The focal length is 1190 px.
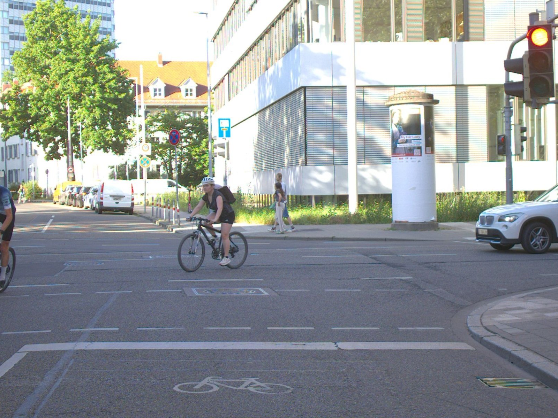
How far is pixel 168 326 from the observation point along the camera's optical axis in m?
13.0

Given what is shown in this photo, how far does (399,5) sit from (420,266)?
3243 centimetres

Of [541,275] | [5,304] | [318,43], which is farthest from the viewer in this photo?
[318,43]

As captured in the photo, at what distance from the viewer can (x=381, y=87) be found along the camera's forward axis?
47353mm

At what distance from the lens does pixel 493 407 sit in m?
8.54

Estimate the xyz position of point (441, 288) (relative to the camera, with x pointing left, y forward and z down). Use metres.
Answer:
(-2.36, 17.39, 1.15)

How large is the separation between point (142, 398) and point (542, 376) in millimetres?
3483

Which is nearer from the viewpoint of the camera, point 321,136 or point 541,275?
point 541,275

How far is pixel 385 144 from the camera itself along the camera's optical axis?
47.4 metres

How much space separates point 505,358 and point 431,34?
37.8m

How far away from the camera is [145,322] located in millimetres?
13208

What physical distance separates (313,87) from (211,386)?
38.6 meters

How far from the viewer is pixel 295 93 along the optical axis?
169 feet

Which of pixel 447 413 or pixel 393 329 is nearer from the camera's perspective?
pixel 447 413

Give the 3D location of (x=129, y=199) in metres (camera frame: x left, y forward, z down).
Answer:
(7.86, 62.77, -0.52)

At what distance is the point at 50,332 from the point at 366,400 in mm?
4805

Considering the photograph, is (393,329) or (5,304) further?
(5,304)

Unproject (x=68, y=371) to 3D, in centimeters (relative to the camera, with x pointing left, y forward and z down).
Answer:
(175, 989, 134)

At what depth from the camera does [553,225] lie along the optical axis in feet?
79.8

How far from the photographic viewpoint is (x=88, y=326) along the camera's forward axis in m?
12.9

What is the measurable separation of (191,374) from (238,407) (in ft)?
4.81

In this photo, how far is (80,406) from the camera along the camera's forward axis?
836 centimetres

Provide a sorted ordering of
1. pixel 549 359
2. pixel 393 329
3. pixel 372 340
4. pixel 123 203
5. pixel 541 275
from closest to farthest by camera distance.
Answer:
pixel 549 359, pixel 372 340, pixel 393 329, pixel 541 275, pixel 123 203
